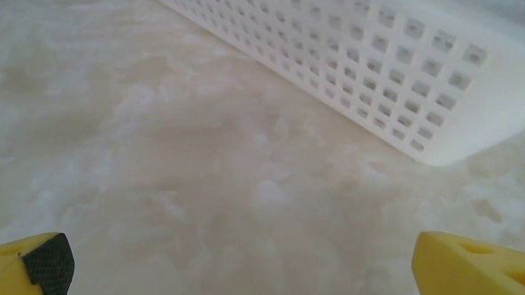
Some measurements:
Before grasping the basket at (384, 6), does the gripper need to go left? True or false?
False
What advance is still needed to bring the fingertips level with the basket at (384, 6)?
Something like 5.8 cm.
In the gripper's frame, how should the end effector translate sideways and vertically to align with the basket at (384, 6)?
Move 5.0 cm right and 5.5 cm up.
